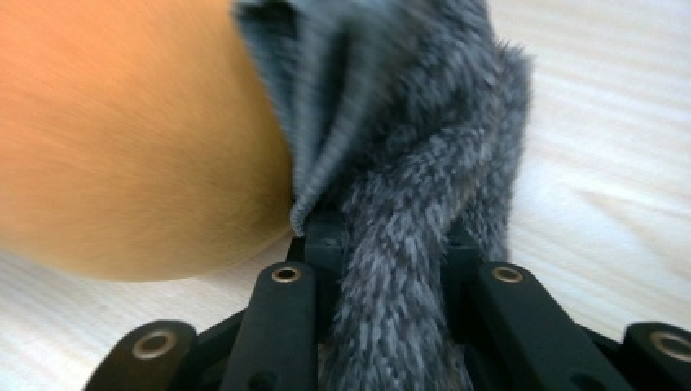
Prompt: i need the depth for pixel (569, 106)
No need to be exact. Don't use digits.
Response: One hundred forty-one millimetres

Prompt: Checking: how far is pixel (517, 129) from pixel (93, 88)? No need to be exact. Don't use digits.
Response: One hundred twenty-eight millimetres

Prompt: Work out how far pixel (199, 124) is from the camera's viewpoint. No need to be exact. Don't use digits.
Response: Seventy-one millimetres

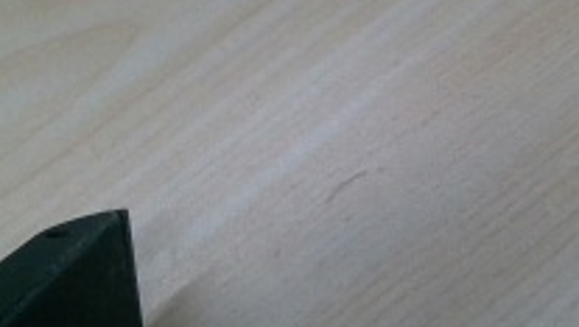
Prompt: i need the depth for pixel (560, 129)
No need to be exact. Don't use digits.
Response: One hundred twelve millimetres

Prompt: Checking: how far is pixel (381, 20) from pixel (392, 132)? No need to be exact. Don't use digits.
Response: Twenty-nine millimetres

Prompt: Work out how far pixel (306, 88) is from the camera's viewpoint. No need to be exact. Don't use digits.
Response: One hundred twenty-three millimetres

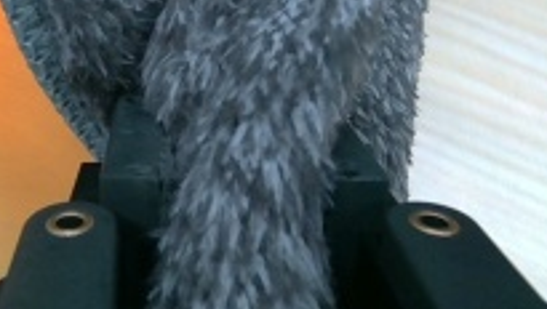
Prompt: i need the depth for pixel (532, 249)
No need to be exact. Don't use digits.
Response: Two hundred thirty-four millimetres

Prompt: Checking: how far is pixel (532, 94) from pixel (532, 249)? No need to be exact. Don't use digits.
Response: Sixty-nine millimetres

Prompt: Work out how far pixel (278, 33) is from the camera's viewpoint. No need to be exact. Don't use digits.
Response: Eighty-three millimetres

